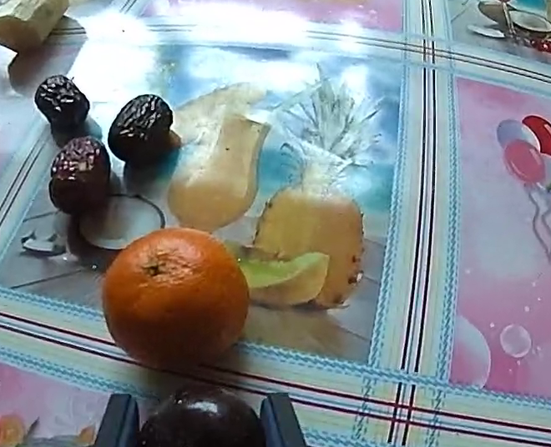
Farther one, the surface at (154, 390) or the surface at (272, 431)?
[A] the surface at (154, 390) [B] the surface at (272, 431)
A
Estimate the extra distance from the camera to the surface at (231, 1) compared with the surface at (108, 239).
[A] 3.9 cm [B] 14.7 cm [C] 28.7 cm [D] 7.5 cm
D
the depth at the surface at (412, 124)?
[A] 60.4 cm [B] 17.9 cm [C] 32.9 cm
B
Which of the surface at (283, 331) or the surface at (314, 30) is the shorter distance from the camera?
[A] the surface at (314, 30) [B] the surface at (283, 331)
B
In the actual world, the surface at (314, 30) is how far from the surface at (108, 239)?
[A] 35.7 cm [B] 21.4 cm [C] 12.8 cm
C
